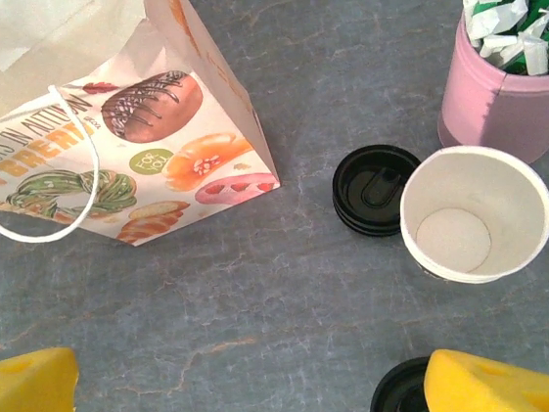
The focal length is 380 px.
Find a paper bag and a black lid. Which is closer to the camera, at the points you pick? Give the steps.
Paper bag: pixel (133, 60), depth: about 22.4 cm
Black lid: pixel (370, 178), depth: about 39.0 cm
Compare the depths: 22.4 < 39.0
Closer: paper bag
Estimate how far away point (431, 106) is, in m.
0.417
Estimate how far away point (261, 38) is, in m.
0.521
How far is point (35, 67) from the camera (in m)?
0.338
